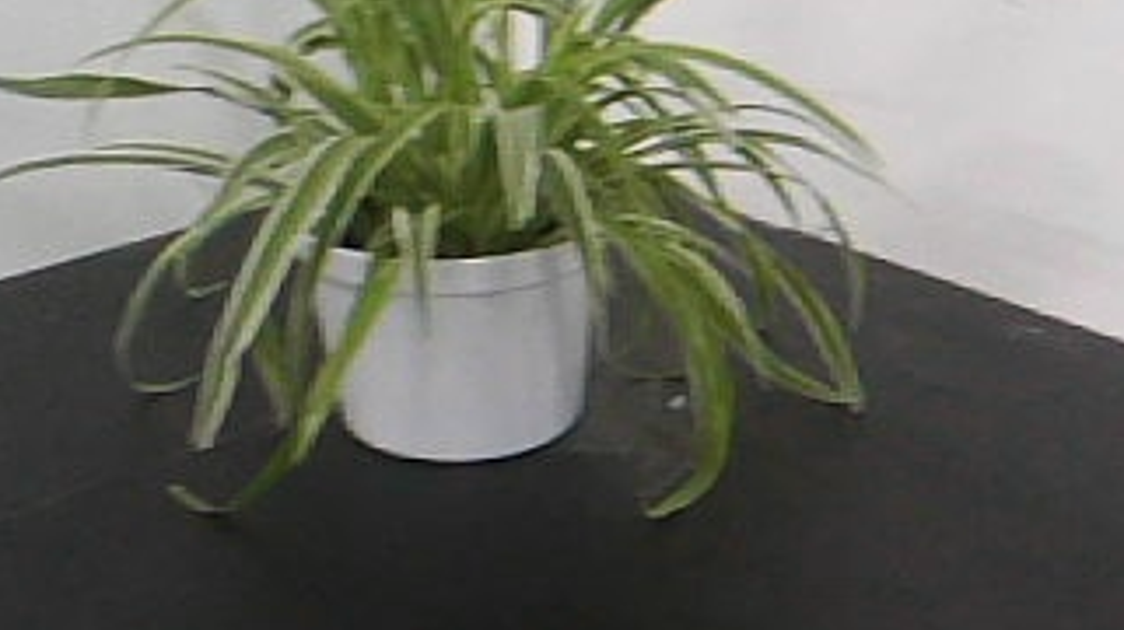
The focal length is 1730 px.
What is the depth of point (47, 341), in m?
1.086
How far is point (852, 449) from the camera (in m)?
1.001
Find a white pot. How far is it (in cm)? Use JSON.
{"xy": [470, 372], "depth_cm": 93.0}
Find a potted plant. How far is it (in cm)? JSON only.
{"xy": [477, 138], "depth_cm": 86.4}
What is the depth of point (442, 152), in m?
0.872
